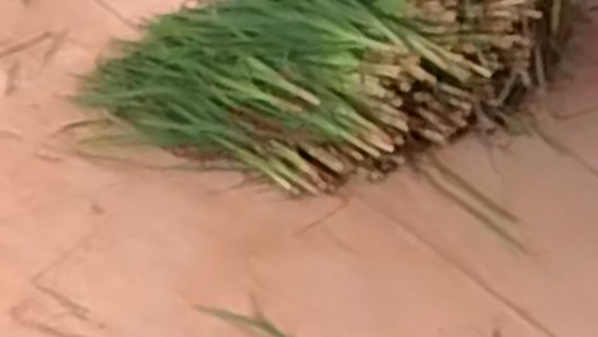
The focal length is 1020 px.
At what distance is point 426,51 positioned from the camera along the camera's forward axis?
1633 mm

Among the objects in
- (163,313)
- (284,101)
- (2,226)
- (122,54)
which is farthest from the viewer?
(122,54)

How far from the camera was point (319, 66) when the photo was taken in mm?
1668

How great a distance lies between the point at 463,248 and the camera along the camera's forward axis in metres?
1.481

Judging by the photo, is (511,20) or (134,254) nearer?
(134,254)

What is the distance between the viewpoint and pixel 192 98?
167.6 centimetres

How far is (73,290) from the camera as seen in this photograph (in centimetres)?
128.8

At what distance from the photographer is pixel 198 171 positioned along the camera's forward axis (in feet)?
5.214

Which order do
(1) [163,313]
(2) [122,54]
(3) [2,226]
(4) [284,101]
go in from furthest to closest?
(2) [122,54], (4) [284,101], (3) [2,226], (1) [163,313]

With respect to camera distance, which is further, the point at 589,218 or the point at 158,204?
the point at 589,218

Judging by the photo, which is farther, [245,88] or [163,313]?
[245,88]

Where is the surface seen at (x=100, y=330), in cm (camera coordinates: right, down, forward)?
(-23.8, 19.3, 122.4)

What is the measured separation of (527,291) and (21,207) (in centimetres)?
72.2

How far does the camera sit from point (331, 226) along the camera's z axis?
1.488m

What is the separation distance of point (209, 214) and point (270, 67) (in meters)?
0.304

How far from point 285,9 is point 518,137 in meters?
0.458

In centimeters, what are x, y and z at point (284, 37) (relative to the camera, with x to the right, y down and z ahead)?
(-2.5, -22.2, 173.7)

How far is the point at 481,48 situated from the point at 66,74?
71.4 cm

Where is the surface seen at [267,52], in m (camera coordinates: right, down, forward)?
(-0.052, -0.193, 1.700)

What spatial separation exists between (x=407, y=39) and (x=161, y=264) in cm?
56.5

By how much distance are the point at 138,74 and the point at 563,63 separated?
2.630 ft

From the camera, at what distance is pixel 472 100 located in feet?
5.505

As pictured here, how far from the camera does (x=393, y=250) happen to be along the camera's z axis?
1457 mm
